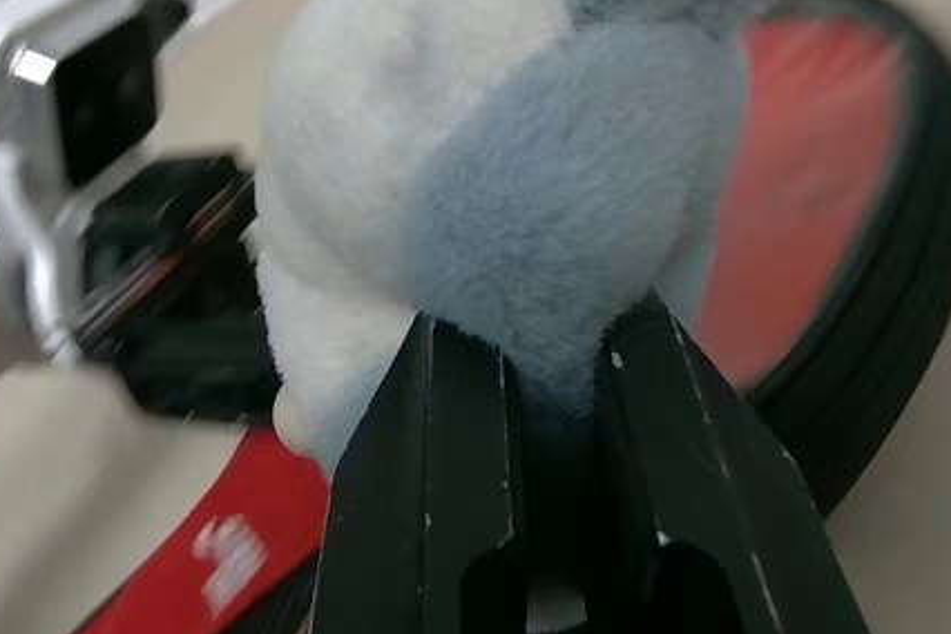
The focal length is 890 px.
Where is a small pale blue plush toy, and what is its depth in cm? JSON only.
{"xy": [505, 121], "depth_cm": 7.8}
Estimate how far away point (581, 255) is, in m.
0.071
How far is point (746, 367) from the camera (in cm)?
17.2
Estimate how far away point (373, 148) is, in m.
0.087
